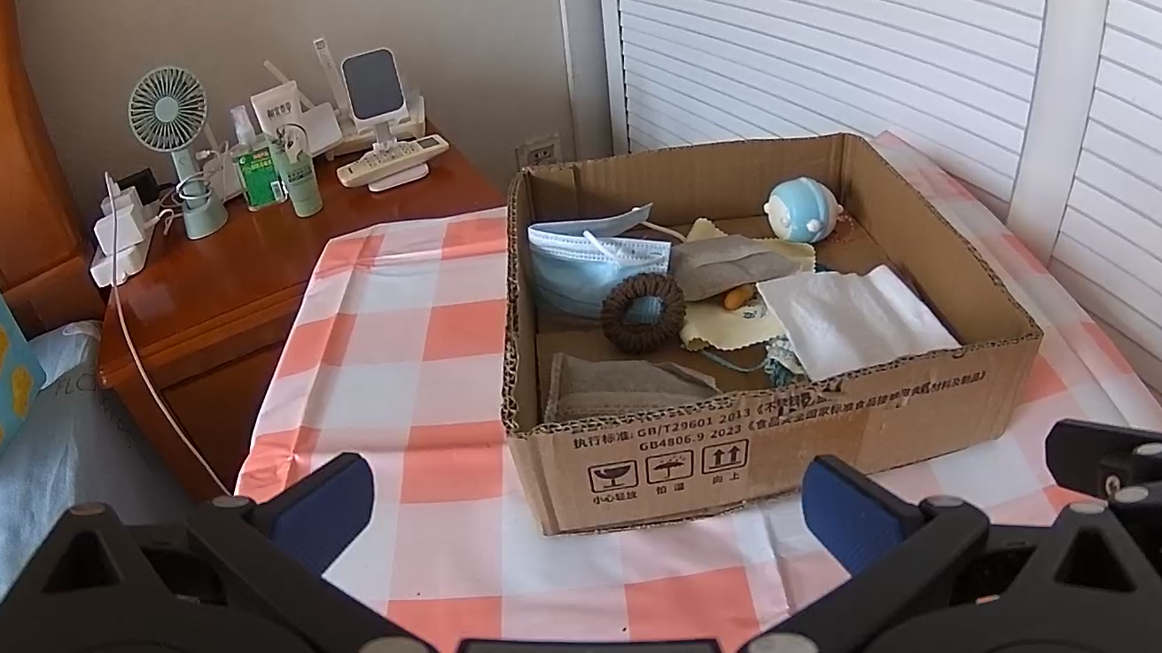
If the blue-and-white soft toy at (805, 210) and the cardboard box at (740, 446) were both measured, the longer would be the cardboard box.
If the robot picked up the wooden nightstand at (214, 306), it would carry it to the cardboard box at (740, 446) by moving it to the right in the frame.
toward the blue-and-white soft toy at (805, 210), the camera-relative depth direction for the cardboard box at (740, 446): farther
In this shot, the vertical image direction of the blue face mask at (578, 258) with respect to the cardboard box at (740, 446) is up.
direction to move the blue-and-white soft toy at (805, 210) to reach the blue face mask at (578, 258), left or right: left
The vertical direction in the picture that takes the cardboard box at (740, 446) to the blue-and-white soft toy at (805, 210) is up.
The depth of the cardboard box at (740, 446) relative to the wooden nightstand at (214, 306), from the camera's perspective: closer.
